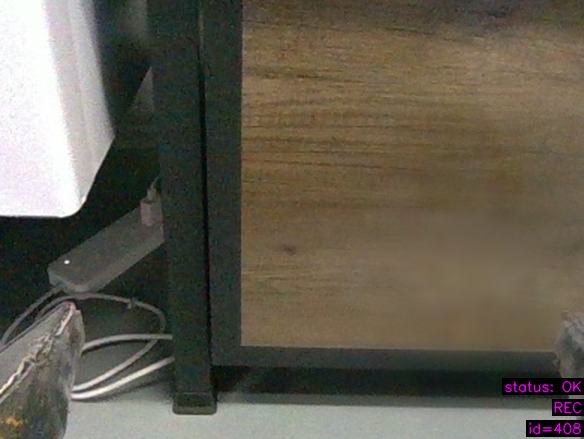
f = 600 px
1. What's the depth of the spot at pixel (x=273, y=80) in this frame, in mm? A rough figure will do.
464
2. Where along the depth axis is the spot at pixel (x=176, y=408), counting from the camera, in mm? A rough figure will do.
712
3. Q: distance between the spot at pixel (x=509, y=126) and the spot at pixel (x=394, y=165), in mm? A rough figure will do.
97
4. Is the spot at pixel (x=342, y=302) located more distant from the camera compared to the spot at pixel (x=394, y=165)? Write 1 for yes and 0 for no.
1
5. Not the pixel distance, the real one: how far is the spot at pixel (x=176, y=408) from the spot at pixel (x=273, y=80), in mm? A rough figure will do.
434
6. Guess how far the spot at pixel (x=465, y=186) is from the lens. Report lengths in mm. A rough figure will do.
524
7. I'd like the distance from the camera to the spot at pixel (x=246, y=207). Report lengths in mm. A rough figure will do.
534
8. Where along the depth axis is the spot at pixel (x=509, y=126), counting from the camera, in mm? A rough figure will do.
491
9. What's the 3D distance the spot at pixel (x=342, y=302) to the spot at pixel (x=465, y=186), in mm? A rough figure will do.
170
